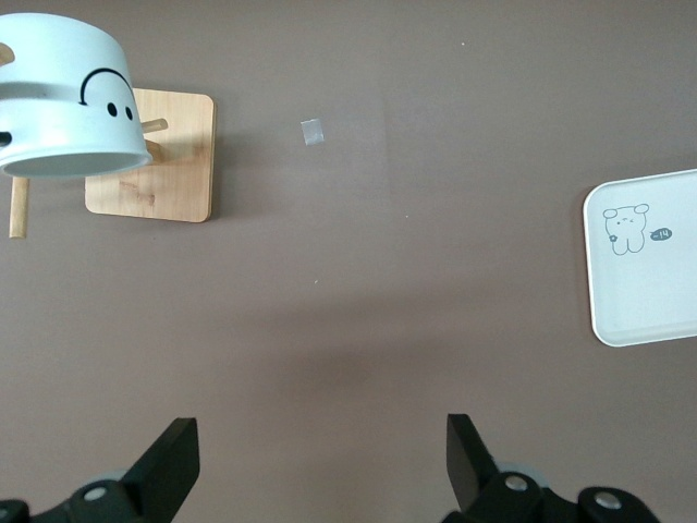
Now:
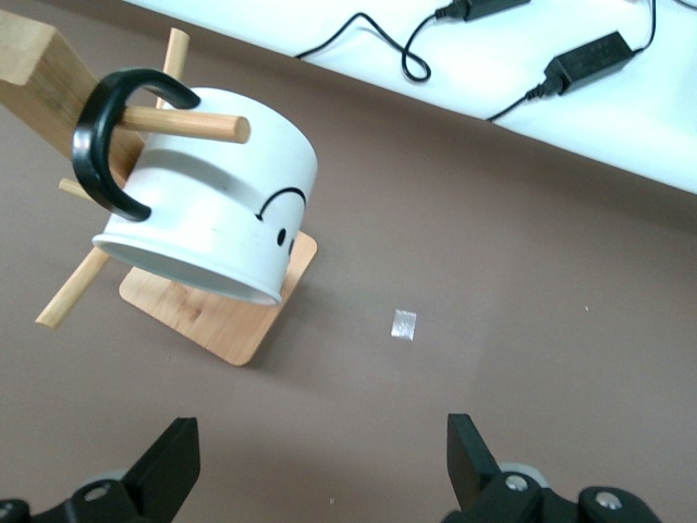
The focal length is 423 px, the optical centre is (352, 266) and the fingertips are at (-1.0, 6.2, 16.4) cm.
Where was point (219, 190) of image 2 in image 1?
[41, 98]
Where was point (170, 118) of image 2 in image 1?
out of view
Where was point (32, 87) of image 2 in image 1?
out of view
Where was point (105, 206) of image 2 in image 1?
out of view
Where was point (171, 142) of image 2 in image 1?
out of view
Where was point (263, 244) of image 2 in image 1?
[98, 121]
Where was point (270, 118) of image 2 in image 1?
[37, 26]
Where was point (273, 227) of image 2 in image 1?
[100, 105]
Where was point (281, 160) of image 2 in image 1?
[72, 54]
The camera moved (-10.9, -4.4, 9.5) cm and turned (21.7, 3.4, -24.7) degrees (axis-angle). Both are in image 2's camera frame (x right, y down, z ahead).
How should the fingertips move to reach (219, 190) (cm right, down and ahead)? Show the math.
Match in image 1: (41, 98)
Lens distortion: small
Corrected for the turn = (41, 98) rotated by (-21.7, -3.4, 24.7) degrees = (102, 152)
Parallax in x = 102 - 219 = -117 px
Pixels from centre = 102 - 352 = -250 px
Depth = (focal length * move right - pixels from centre * move ahead) / parallax = (423 * (-10.9) - (-250) * 9.5) / (-117) = (-4610.7 - (-2375)) / (-117) = -2235.7 / (-117) = 19.1 cm
Right of the camera = (x - centre x) * depth / focal length = (219 - 352) * 19.1 / 423 = -6.0 cm
Down from the camera = (y - centre y) * depth / focal length = (190 - 266) * 19.1 / 423 = -3.4 cm
From the fingertips = (right, down, depth) - fingertips = (-6.0, -3.4, 19.1) - (-1.0, 6.2, 16.4) = (-5.0, -9.6, 2.7) cm
Is that point where the fingertips would close? no
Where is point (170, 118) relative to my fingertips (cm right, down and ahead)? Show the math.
Match in image 1: out of view, so can't triangulate
Estimated depth ~ 15.6 cm
Right of the camera = (x - centre x) * depth / focal length = (170 - 352) * 15.6 / 423 = -6.7 cm
Down from the camera = (y - centre y) * depth / focal length = (118 - 266) * 15.6 / 423 = -5.5 cm
From the fingertips = (right, down, depth) - fingertips = (-6.7, -5.5, 15.6) - (-1.0, 6.2, 16.4) = (-5.7, -11.7, -0.8) cm
Is that point where the fingertips would close? no
